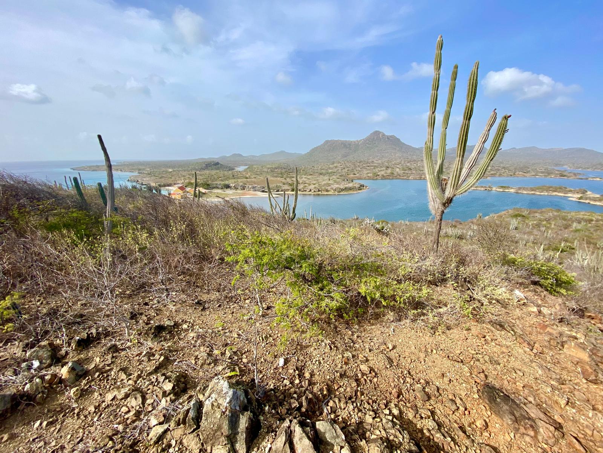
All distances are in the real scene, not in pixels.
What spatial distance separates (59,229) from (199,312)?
3.25 metres

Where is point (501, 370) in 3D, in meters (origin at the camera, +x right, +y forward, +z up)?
(2.11, 2.53, -1.52)

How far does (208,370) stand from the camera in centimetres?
226

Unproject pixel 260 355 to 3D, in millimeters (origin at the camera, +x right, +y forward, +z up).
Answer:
(-437, 2533, -1366)

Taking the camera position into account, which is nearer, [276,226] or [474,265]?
[474,265]

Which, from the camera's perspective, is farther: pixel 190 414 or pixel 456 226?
pixel 456 226

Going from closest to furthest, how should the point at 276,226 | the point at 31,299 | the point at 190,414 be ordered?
the point at 190,414, the point at 31,299, the point at 276,226

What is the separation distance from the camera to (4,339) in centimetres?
243

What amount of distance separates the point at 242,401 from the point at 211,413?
23 cm

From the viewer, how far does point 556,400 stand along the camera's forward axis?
87.3 inches

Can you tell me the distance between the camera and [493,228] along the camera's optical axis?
24.5 feet

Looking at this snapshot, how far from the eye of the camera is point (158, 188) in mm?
15398

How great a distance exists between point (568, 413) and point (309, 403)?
2.30 meters

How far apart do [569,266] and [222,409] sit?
955 cm

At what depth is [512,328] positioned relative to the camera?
3.17m

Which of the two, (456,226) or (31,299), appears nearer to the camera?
(31,299)

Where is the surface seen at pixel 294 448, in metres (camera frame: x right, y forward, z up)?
(-0.05, 1.66, -1.53)

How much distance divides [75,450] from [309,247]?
2840mm

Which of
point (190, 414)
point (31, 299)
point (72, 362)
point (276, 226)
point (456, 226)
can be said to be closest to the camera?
point (190, 414)

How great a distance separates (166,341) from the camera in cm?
262

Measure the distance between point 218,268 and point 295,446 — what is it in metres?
3.03

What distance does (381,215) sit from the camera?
21.3 metres

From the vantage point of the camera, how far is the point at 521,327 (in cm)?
319
